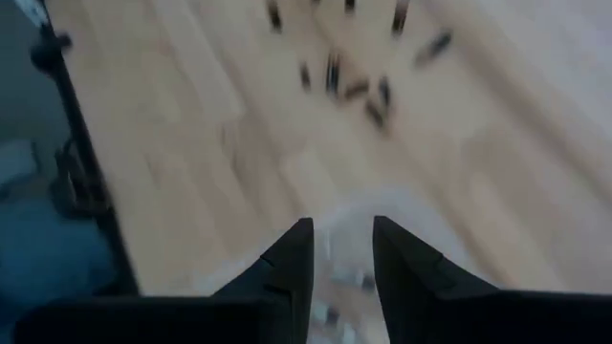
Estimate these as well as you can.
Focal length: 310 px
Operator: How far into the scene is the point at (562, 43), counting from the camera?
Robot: About 348 mm.
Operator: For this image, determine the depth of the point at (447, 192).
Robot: Roughly 322 mm.
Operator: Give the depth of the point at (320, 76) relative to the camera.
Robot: I'd say 377 mm.
